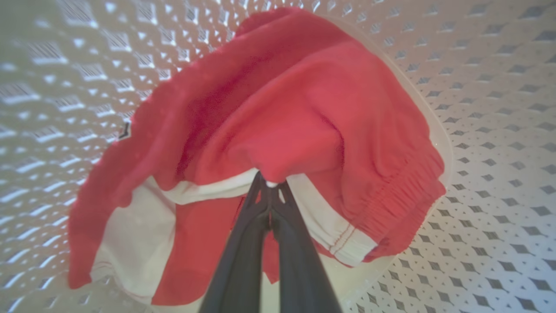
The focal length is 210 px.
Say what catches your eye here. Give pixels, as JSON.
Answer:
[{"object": "broad white band", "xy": [135, 226]}]

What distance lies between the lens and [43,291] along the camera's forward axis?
10.5 centimetres
